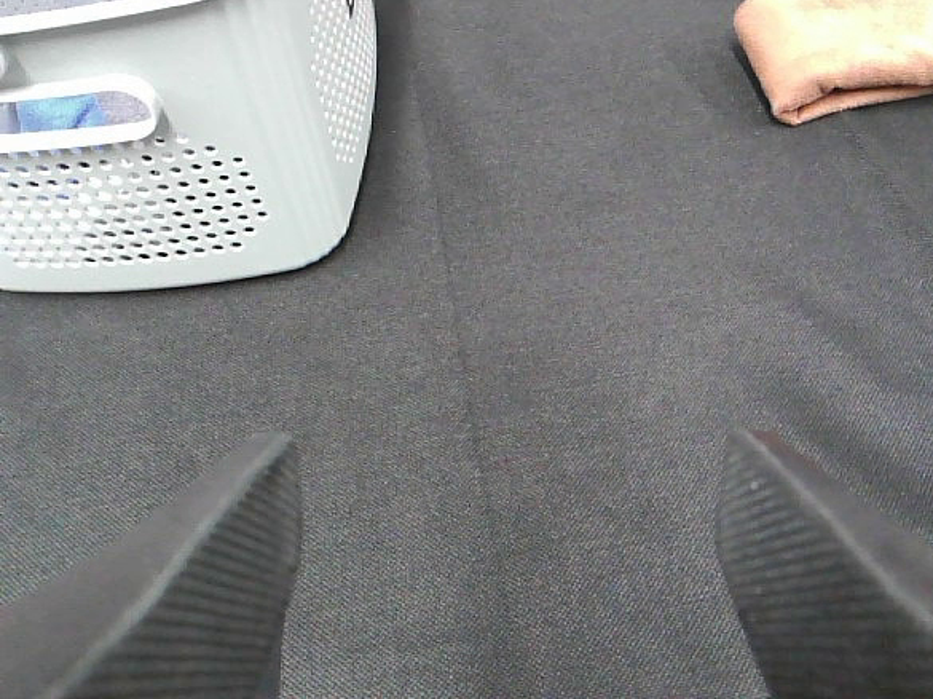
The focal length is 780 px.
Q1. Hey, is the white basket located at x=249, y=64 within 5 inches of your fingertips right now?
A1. No.

